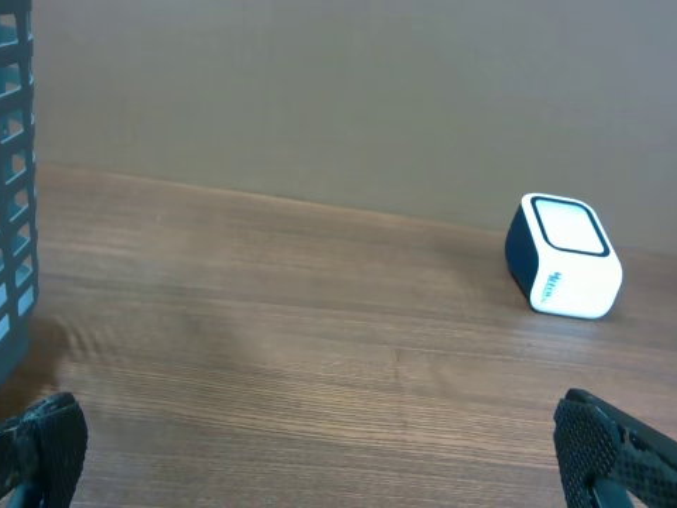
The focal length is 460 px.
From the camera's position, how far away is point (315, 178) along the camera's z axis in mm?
615

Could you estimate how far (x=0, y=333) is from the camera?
0.859ft

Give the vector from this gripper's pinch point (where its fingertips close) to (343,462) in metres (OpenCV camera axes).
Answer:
(0.007, 0.096, 0.190)

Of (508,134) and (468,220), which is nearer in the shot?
(508,134)

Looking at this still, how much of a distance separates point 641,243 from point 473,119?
0.323 meters

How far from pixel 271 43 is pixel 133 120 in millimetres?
202

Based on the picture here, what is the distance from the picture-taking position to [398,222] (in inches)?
24.32

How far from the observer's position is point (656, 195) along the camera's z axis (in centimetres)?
63.3

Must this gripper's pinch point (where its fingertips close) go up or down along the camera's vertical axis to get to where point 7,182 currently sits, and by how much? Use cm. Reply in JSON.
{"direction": "up", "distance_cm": 7.2}

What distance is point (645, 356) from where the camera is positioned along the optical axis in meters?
0.445

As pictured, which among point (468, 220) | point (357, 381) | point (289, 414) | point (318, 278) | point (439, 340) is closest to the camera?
point (289, 414)

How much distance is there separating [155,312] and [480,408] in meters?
0.268

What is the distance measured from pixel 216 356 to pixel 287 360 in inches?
2.11

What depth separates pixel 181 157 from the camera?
0.595 metres

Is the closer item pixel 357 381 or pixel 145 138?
pixel 357 381

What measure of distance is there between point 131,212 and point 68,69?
0.197 meters

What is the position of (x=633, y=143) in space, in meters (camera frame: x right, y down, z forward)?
(0.379, -0.142, 0.596)

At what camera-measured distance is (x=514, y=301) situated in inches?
19.29

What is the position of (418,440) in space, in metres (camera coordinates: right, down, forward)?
(0.054, 0.127, 0.311)

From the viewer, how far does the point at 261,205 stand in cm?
59.0

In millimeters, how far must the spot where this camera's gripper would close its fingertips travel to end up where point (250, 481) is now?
199

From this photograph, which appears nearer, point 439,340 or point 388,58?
point 439,340

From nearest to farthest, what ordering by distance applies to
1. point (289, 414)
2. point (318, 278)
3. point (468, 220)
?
point (289, 414) < point (318, 278) < point (468, 220)

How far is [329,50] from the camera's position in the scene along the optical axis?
53.5cm

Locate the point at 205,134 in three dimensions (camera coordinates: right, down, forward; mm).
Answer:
(-171, -153, 582)

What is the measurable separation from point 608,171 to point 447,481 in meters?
0.505

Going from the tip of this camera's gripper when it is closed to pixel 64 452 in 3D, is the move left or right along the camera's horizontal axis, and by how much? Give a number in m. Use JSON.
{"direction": "left", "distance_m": 0.048}
